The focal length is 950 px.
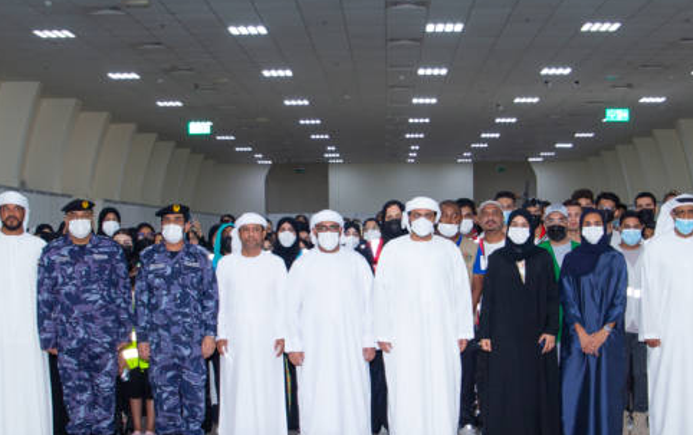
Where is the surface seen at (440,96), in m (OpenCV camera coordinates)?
(2.25, -2.84, 22.69)

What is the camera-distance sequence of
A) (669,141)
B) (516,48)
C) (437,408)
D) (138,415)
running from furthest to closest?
(669,141) → (516,48) → (138,415) → (437,408)

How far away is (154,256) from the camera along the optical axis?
22.9 feet

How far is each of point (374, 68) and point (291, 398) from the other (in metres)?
11.9

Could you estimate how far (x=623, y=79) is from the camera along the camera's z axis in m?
20.3

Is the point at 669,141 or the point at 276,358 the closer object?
the point at 276,358

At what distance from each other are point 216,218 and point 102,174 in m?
11.1

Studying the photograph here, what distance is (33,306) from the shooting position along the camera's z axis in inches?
272

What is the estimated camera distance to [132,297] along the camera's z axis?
7.26 metres

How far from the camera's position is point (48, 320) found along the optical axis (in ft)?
22.3

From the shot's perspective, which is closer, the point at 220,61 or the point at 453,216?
the point at 453,216

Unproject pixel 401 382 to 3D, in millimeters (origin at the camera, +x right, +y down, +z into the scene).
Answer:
(394, 1173, 6677)

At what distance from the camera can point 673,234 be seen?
6.89 metres

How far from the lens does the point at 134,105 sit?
24.3 m

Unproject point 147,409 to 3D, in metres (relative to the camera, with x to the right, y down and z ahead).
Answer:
(-1.65, 1.61, 8.00)

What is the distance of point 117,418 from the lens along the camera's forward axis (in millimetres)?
8142

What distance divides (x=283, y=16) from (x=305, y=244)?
22.2 feet

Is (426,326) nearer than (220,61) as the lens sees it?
Yes

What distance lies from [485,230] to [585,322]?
3.73 feet

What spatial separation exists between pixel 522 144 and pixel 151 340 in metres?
26.5

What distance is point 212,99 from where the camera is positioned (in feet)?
76.0

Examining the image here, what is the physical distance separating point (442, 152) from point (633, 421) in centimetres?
2865

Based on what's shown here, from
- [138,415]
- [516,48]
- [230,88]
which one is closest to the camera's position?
[138,415]
